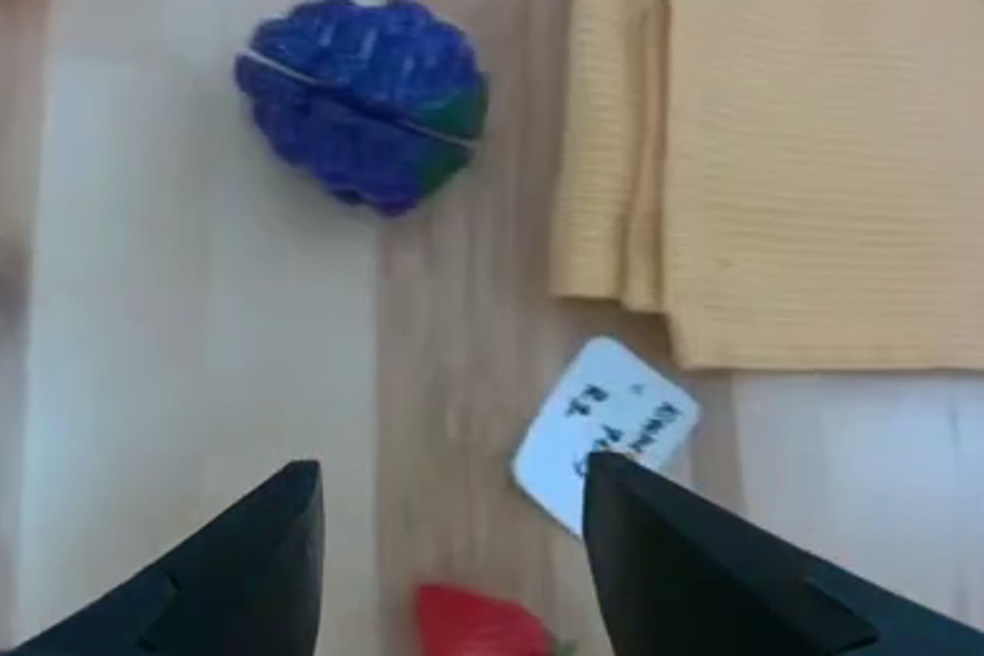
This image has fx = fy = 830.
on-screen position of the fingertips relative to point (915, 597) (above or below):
above
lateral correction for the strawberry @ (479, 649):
right
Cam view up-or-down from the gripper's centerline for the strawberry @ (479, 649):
down
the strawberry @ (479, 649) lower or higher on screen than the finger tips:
lower
